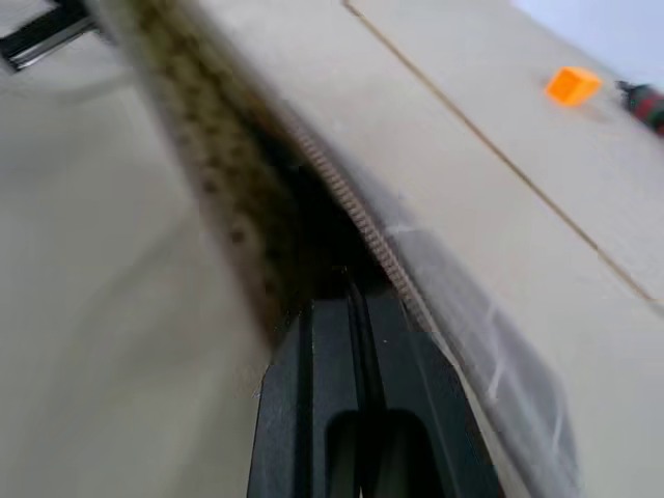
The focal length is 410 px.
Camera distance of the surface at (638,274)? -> 25.6 cm.
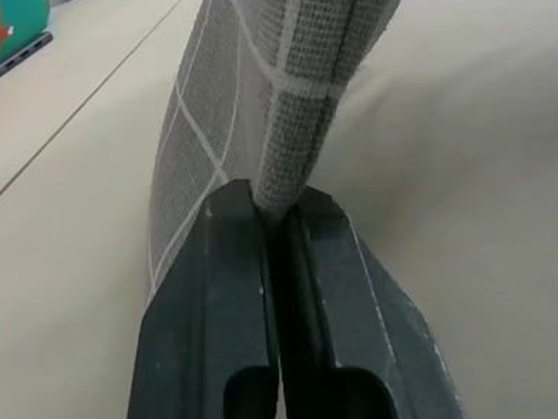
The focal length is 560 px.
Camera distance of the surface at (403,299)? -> 6.9 cm.
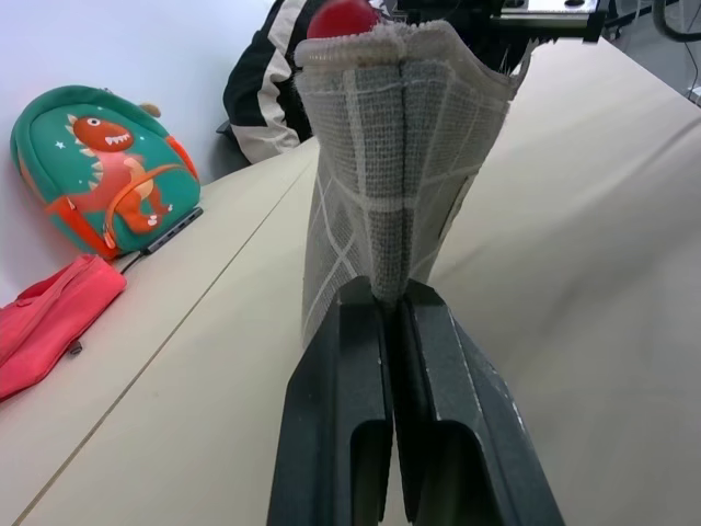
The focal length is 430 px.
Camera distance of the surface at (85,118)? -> 67.8 cm.
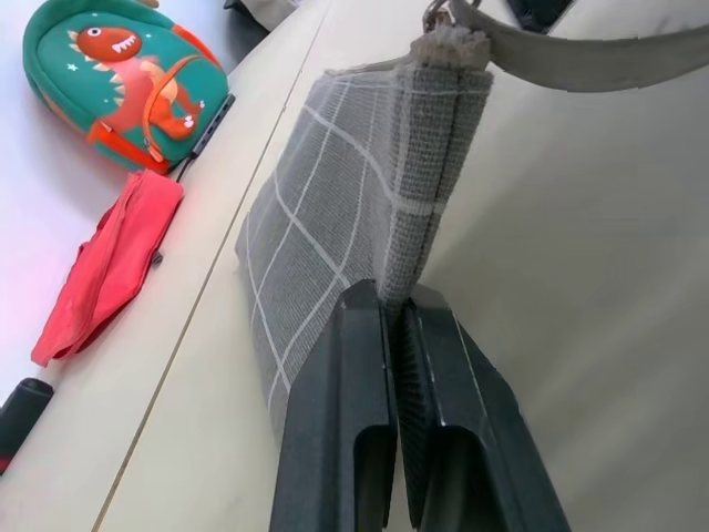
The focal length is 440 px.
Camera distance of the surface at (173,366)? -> 27.0 cm.
